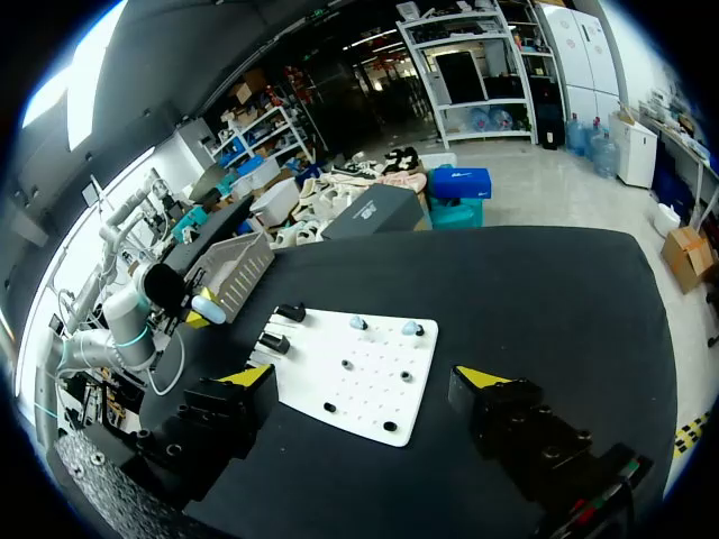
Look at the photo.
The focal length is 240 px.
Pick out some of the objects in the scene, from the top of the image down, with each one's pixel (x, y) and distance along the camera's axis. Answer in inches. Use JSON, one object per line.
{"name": "cardboard box", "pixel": [382, 208], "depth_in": 30.9}
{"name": "white shoe", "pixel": [307, 235], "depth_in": 38.4}
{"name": "gray plastic basket", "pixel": [233, 267], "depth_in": 18.6}
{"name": "black peg", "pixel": [291, 312], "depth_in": 14.5}
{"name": "black peg", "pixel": [281, 345], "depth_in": 12.7}
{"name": "white pegboard", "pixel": [369, 383], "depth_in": 10.4}

